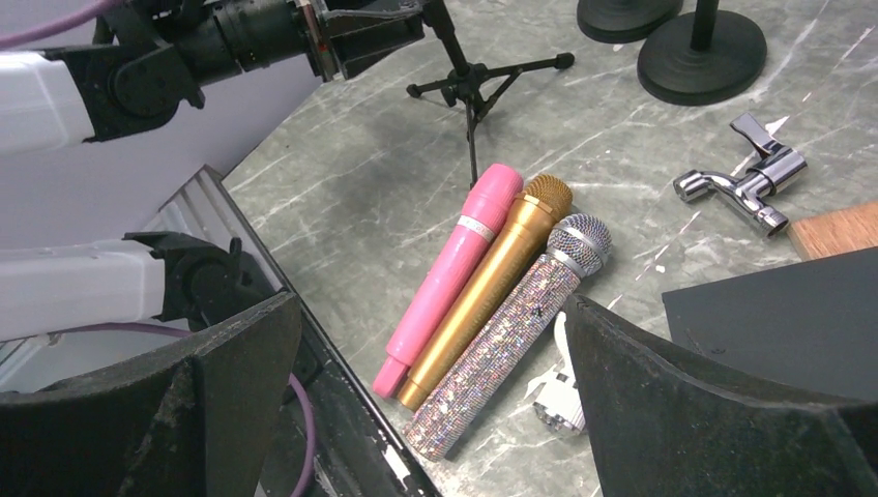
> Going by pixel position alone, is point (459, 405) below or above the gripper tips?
In the image, point (459, 405) is below the gripper tips.
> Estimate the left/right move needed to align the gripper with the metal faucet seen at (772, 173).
Should be 25.7 cm right.
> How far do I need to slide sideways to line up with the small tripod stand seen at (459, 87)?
For the small tripod stand seen at (459, 87): 1.6 cm right.
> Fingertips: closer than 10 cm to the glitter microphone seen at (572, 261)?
no
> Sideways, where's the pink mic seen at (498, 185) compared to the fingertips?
5.1 cm right to line up with the pink mic seen at (498, 185).
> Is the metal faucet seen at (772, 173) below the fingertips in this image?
No.
